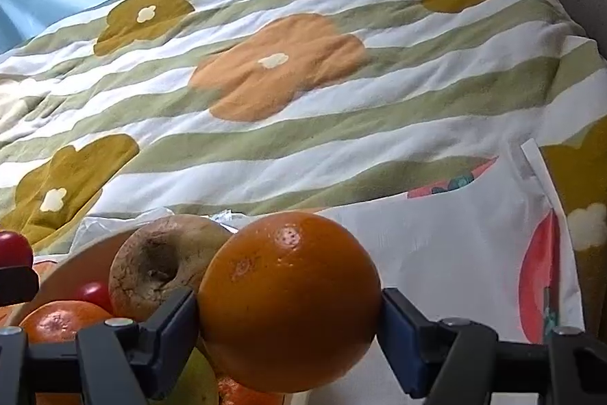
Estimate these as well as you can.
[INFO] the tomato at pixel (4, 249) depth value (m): 0.22
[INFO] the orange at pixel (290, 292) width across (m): 0.05
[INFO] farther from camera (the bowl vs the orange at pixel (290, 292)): bowl
